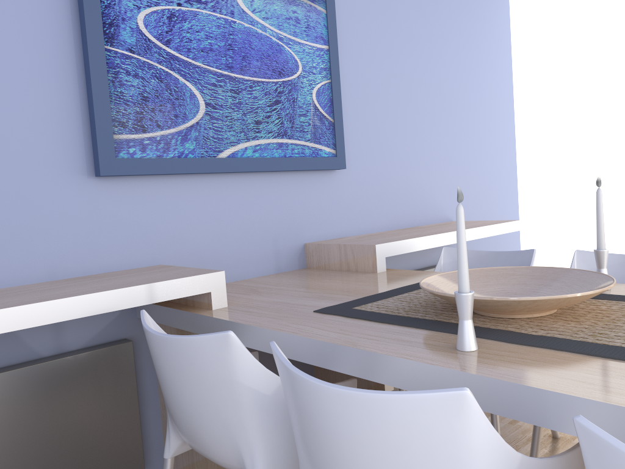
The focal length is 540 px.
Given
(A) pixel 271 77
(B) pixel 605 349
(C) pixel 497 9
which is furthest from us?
(C) pixel 497 9

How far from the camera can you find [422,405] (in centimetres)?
76

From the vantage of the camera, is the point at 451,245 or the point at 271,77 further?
the point at 451,245

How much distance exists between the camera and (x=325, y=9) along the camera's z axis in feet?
8.72

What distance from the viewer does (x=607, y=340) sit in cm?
114

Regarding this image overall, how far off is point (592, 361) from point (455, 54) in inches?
115

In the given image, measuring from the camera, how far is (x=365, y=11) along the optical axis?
9.69 feet

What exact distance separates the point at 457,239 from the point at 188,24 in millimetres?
1543

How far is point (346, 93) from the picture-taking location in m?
2.86

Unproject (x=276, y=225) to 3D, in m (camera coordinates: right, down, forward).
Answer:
(-0.17, -0.04, 2.54)

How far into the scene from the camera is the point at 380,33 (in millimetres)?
3039

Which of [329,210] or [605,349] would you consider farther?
[329,210]

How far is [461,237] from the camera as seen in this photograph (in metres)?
1.13

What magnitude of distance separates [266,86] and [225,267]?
32.4 inches

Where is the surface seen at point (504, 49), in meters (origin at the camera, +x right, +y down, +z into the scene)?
(1.41, -1.35, 3.96)

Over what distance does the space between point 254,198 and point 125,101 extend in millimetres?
716

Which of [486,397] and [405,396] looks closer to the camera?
[405,396]

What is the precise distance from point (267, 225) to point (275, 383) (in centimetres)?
134

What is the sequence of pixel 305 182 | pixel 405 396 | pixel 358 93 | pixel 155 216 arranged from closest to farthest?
pixel 405 396
pixel 155 216
pixel 305 182
pixel 358 93

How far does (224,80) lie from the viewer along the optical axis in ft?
7.44

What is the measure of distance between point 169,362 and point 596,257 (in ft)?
4.20

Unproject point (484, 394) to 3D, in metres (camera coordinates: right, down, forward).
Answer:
(0.31, 0.29, 0.99)

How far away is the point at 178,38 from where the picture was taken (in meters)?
2.12
